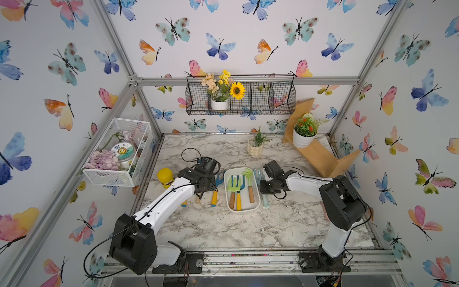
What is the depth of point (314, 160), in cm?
101.4
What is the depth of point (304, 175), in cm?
64.8
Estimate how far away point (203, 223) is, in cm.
86.2
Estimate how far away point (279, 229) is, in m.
0.84
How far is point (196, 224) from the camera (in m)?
0.86
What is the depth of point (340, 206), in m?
0.49
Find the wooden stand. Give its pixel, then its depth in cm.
(319, 156), 103.3 cm
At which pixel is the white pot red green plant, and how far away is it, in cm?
(304, 133), 96.7 cm
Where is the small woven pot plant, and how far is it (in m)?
(255, 144), 1.044 m
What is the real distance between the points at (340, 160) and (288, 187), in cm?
32.5
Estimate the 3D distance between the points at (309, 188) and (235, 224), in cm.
42.7
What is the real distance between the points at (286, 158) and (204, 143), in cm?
53.8
